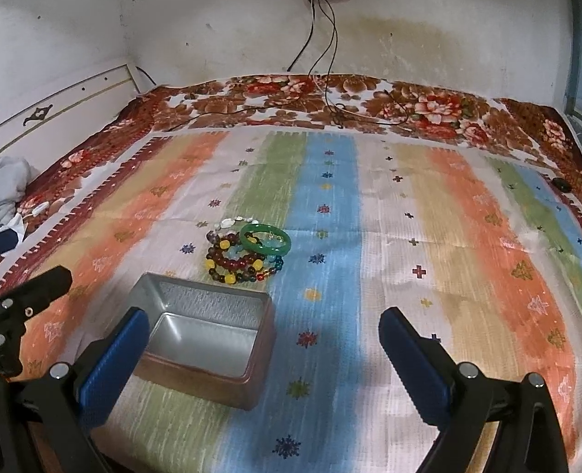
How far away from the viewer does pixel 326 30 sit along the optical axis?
879 millimetres

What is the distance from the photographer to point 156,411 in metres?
0.212

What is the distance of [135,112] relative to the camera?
95.0 cm

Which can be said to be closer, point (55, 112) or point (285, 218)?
point (285, 218)

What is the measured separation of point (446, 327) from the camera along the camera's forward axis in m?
0.277

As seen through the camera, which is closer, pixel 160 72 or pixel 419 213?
pixel 419 213

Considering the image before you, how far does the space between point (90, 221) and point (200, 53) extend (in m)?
0.970

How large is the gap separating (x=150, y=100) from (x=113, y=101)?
7.76 inches

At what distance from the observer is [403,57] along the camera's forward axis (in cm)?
88.1

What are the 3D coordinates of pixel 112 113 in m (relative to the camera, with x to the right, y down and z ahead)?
(-0.767, -0.540, 0.967)

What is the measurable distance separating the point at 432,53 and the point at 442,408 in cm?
120.5

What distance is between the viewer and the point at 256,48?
0.980 metres

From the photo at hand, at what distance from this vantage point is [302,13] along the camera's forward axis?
84.7 centimetres

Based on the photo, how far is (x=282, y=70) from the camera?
3.380 feet

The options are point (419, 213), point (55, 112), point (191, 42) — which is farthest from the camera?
point (191, 42)

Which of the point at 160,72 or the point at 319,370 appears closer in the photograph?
the point at 319,370

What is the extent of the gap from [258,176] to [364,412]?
45.6cm

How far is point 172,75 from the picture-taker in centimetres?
110.1

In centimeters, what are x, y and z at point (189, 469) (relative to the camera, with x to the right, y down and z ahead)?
(-8.2, 20.6, 17.2)

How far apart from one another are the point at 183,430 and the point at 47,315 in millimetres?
265

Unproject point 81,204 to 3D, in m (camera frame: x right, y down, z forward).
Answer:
(-0.471, -0.073, 0.507)

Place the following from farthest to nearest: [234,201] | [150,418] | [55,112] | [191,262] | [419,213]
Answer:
[55,112] → [234,201] → [419,213] → [191,262] → [150,418]

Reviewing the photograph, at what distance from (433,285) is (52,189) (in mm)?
883
